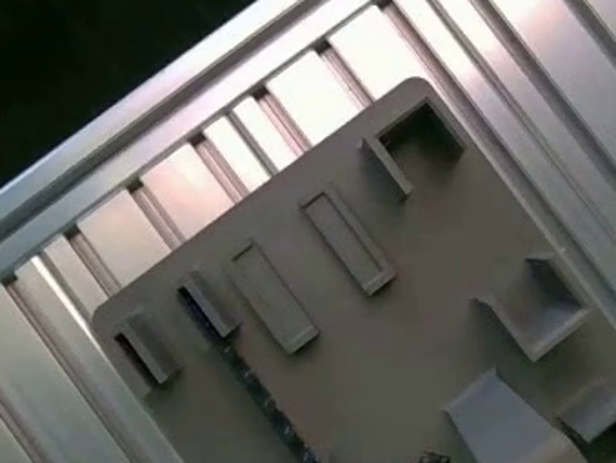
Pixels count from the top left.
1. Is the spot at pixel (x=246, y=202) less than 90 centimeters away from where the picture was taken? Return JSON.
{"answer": true}
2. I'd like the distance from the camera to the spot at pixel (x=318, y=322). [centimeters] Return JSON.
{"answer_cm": 35.9}
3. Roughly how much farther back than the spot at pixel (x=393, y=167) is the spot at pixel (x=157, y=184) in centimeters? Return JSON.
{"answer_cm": 5.5}
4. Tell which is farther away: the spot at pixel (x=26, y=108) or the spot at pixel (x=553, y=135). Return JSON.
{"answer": "spot at pixel (x=26, y=108)"}
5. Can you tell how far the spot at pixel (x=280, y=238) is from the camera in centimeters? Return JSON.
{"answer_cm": 36.0}
